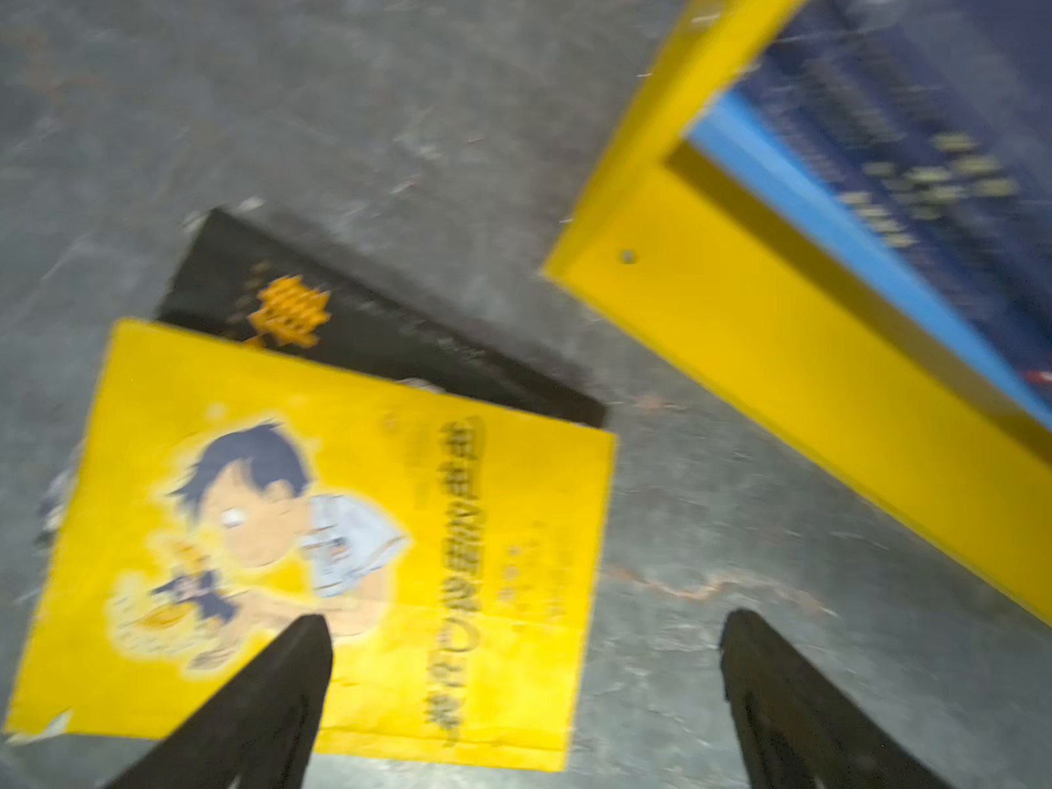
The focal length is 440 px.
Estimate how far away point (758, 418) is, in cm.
29.9
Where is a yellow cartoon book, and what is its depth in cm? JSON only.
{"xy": [283, 488], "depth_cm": 18.2}
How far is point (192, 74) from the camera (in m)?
0.244
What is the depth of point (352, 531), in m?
0.187
